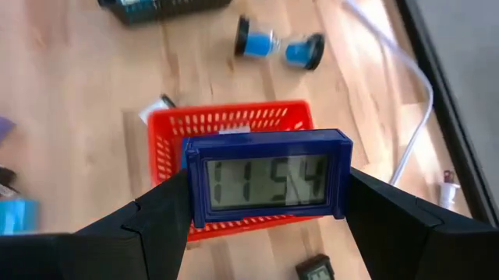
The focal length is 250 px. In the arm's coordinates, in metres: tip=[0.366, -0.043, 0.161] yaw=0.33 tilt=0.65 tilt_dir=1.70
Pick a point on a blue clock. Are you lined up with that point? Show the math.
Blue clock: pixel (263, 173)
Going straight down, the gripper lands at: (272, 181)
Gap right in the image ≈ -0.007 m
Gap up in the image ≈ 0.000 m
Image right, in the arm's axes = (cos(yaw), sin(yaw)) = (cos(0.33), sin(0.33)) = (0.946, 0.324)
Image up, in the arm's axes = (-sin(yaw), cos(yaw)) = (-0.324, 0.946)
Move = gap right · image right + gap up · image up = -0.007 · (0.946, 0.324) + 0.000 · (-0.324, 0.946) = (-0.007, -0.002) m
New position = tip + move = (0.366, -0.043) + (-0.007, -0.002) = (0.359, -0.045) m
Distance to move = √((-0.007)² + (-0.002)²) = 0.007 m
Lined up (within 0.02 m)? 0.007 < 0.02, so yes
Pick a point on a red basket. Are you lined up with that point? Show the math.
Red basket: pixel (276, 116)
Going straight down, the gripper lands at: (272, 181)
Gap right in the image ≈ 0.039 m
Gap up in the image ≈ 0.082 m
Image right, in the arm's axes = (cos(yaw), sin(yaw)) = (cos(0.33), sin(0.33)) = (0.946, 0.324)
Image up, in the arm's axes = (-sin(yaw), cos(yaw)) = (-0.324, 0.946)
Move = gap right · image right + gap up · image up = 0.039 · (0.946, 0.324) + 0.082 · (-0.324, 0.946) = (0.010, 0.090) m
New position = tip + move = (0.366, -0.043) + (0.010, 0.090) = (0.376, 0.047) m
Distance to move = √(0.010² + 0.090²) = 0.091 m
Lined up (within 0.02 m)? 0.091 ≥ 0.02, so no
